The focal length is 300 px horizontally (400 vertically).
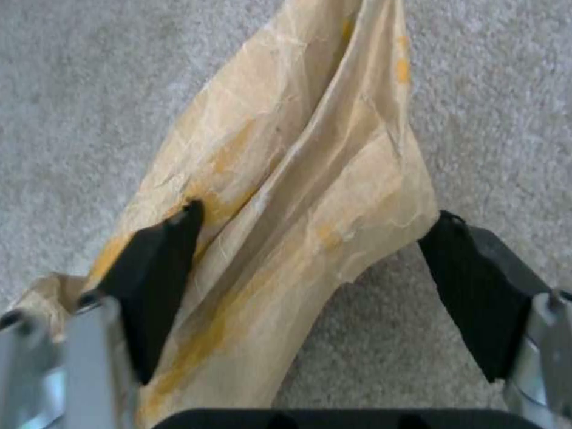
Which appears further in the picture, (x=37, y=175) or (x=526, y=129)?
(x=37, y=175)

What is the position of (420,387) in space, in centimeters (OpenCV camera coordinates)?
(6.2, 6.1, 13.6)

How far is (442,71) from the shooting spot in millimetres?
168

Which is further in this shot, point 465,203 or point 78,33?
point 78,33

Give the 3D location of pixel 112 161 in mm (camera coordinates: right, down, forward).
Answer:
(-112, -26, 189)

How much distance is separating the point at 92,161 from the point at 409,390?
0.690 feet

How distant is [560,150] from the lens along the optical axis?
0.150 meters

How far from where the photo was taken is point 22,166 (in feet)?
0.650

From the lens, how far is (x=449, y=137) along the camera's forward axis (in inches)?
6.26

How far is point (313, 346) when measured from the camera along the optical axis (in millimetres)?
147

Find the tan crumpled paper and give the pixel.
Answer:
[297,198]

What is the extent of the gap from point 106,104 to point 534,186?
25.5 centimetres

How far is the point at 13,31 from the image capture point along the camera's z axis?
22.6 centimetres

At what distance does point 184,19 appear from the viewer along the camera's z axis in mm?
205

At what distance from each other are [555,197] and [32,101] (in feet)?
1.061

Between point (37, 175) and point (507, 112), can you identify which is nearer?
point (507, 112)

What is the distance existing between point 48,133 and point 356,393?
0.756ft

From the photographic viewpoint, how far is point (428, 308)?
143mm
